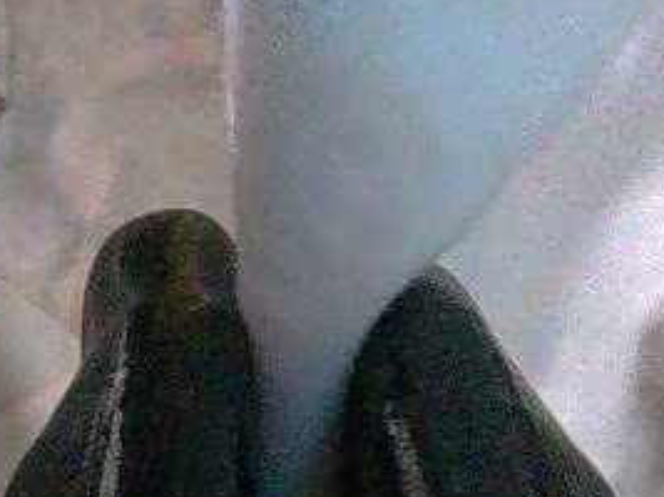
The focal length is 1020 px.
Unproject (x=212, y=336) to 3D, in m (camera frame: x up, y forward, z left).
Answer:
(-0.006, 0.066, 0.008)

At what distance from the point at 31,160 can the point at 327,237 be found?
780 mm

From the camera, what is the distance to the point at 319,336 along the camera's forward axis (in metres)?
0.070

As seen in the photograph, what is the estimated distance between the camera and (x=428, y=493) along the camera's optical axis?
2.49 inches

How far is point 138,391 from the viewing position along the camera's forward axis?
0.209 ft

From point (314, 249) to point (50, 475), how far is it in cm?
2.3

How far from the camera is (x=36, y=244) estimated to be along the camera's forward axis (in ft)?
2.553

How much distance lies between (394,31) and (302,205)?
0.044ft

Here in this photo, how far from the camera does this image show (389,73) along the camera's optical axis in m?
0.067

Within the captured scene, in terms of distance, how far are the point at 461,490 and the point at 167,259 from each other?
1.00 inches

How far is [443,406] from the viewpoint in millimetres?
66

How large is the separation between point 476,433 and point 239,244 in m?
0.021

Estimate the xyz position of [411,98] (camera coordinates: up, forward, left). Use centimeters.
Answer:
(1.0, 6.8, -0.5)

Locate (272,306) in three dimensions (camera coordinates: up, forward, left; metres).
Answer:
(-0.004, 0.070, 0.004)

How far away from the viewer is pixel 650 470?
0.695 meters

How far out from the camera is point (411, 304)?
70 millimetres

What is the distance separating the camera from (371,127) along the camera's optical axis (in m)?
0.067

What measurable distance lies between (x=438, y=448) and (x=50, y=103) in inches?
31.85
